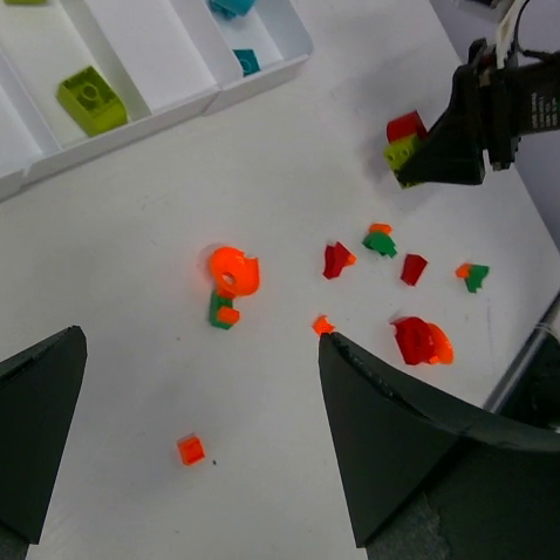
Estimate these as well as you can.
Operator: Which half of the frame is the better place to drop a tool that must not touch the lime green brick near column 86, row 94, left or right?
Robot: Right
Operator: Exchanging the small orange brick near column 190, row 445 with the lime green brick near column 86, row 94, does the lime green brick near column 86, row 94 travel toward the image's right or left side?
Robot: Right
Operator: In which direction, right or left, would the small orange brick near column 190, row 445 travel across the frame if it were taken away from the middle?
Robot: Left
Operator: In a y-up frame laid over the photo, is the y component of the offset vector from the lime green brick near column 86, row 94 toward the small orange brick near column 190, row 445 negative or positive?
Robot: Negative
